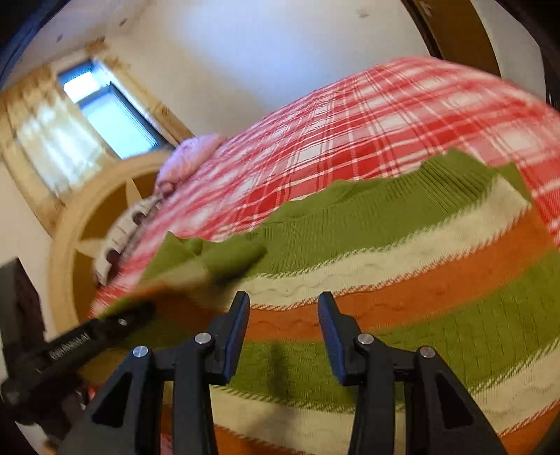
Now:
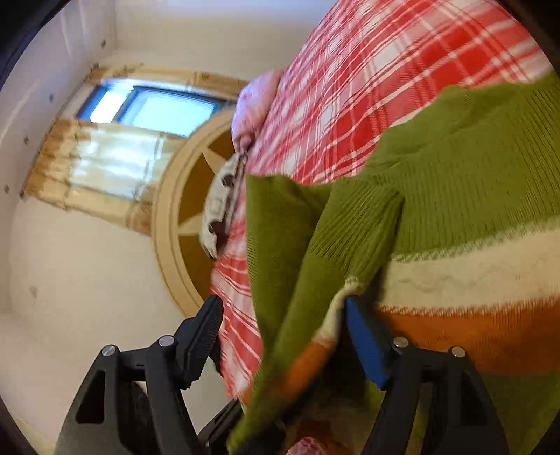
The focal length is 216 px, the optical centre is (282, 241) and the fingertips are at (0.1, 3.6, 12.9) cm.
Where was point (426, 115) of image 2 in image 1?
[315, 196]
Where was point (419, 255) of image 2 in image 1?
[283, 274]
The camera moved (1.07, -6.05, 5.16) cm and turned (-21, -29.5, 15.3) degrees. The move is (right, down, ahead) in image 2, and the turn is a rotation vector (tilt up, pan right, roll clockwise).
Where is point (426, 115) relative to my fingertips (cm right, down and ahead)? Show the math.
Match in image 1: (315, 196)
Lens distortion: too large to triangulate
Depth by eye: about 12.4 cm
Right of the camera: about 11.8 cm
Down from the camera: about -10.3 cm
Offset = (right, down, depth) - fingertips = (11.8, -10.3, 12.4) - (0.1, 3.6, 12.9) = (11.7, -13.9, -0.5) cm
Would the fingertips close on that exact spot? no
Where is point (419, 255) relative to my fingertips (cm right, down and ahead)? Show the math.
Match in image 1: (283, 274)
Lens distortion: large, but it mostly cancels out here
With the camera's turn undone = (283, 274) rotated by (21, 29.5, -15.3) degrees = (405, 173)
Shift in y = 173 - 255 = -82 px
Pixels from centre = 173 - 241 = -68 px
Depth = (focal length * move down - pixels from centre * move ahead) / shift = (216 * (-6.05) - (-68) * 5.16) / (-82) = (-1306.8 - (-350.88)) / (-82) = -955.92 / (-82) = 11.7 cm
Right of the camera: about 8.7 cm
Down from the camera: about 0.9 cm
Offset = (right, down, depth) - fingertips = (8.7, 0.9, 11.7) - (0.1, 3.6, 12.9) = (8.6, -2.7, -1.2) cm
Would the fingertips close on that exact spot? no
